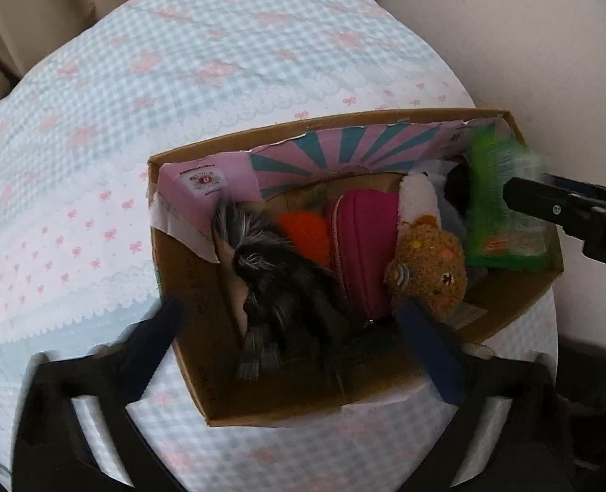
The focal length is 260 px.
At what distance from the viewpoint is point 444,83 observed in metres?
0.283

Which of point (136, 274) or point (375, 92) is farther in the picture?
point (375, 92)

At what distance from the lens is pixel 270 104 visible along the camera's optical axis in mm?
251

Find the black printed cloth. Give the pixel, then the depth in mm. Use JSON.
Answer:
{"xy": [280, 298], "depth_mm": 170}

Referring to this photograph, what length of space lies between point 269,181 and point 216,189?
0.138 ft

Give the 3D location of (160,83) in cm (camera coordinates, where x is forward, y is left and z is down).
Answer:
(24.3, 17.6, -20.1)

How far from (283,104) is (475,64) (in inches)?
16.95

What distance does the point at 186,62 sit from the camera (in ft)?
0.814

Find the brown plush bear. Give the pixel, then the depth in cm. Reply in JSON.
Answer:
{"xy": [432, 273], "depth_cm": 14.3}

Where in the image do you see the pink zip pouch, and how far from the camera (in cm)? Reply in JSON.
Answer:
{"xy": [362, 256], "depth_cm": 17.5}

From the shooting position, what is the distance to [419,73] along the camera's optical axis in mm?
278

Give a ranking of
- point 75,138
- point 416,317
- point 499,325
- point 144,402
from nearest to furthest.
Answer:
1. point 416,317
2. point 499,325
3. point 144,402
4. point 75,138

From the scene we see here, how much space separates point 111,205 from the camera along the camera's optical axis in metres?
0.226

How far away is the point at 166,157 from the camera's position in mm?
139

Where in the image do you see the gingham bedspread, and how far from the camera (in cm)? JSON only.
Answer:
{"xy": [166, 70], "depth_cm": 24.4}

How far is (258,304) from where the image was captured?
6.76 inches

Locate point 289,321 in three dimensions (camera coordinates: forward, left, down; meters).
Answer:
(0.169, 0.008, 0.051)

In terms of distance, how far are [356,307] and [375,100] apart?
23.1cm

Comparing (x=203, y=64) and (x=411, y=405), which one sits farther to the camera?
(x=203, y=64)

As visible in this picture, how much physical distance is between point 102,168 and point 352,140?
27.6cm

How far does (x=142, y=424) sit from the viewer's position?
7.82 inches

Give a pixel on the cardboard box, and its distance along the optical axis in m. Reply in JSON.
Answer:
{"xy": [191, 302], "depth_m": 0.154}
